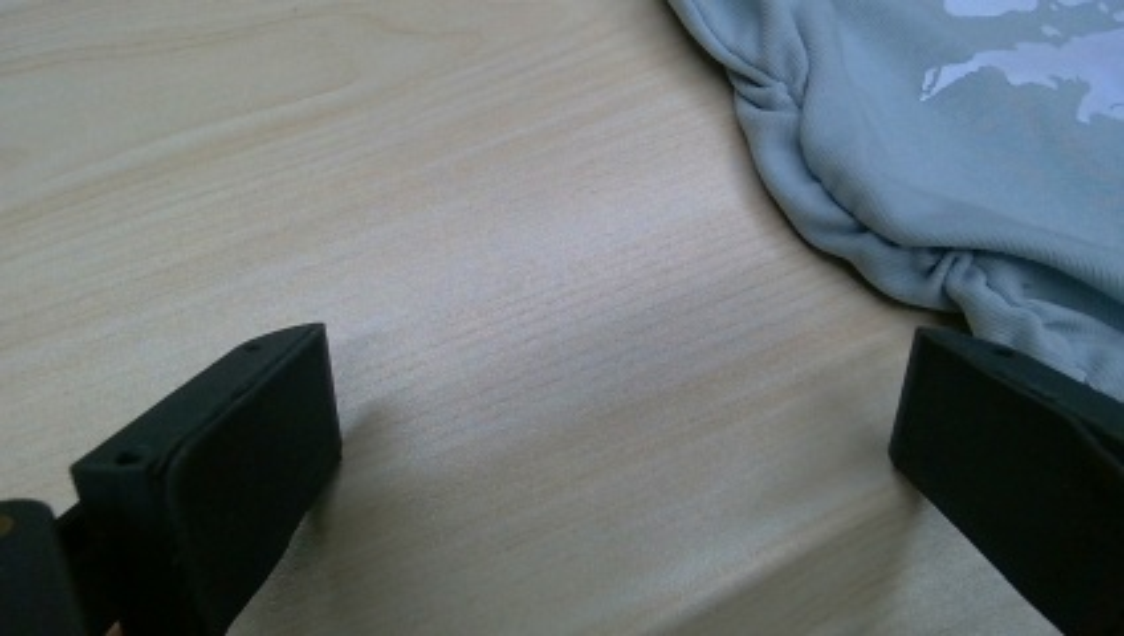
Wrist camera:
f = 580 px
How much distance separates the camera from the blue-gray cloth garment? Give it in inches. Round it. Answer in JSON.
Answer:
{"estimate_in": 5}
